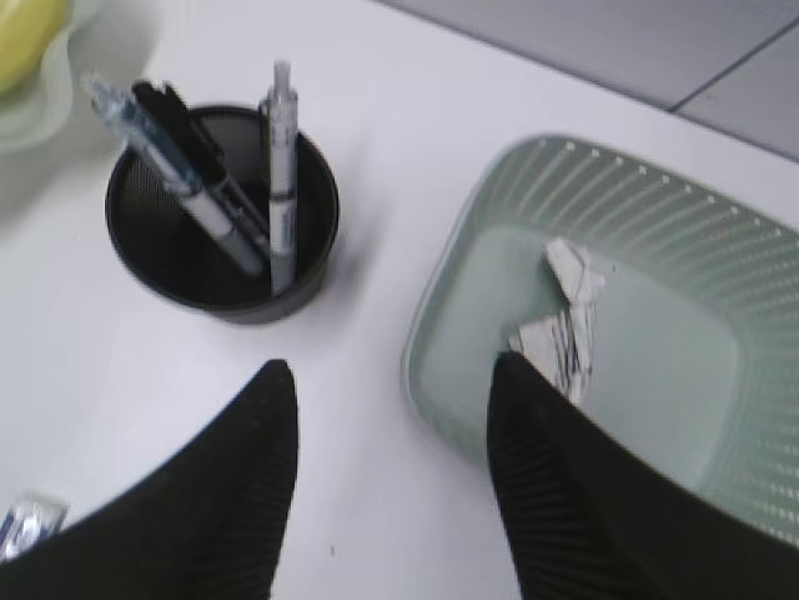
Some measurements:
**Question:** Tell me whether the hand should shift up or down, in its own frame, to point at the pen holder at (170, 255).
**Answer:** In the gripper frame, pointing straight at the pen holder at (170, 255) requires the gripper to move down.

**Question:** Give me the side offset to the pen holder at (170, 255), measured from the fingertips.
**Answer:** For the fingers to line up with the pen holder, the hand should shift 0.099 metres to the left.

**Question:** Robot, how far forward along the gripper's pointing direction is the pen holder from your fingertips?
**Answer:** The remaining forward travel before the fingers are even with the pen holder is 0.160 metres.

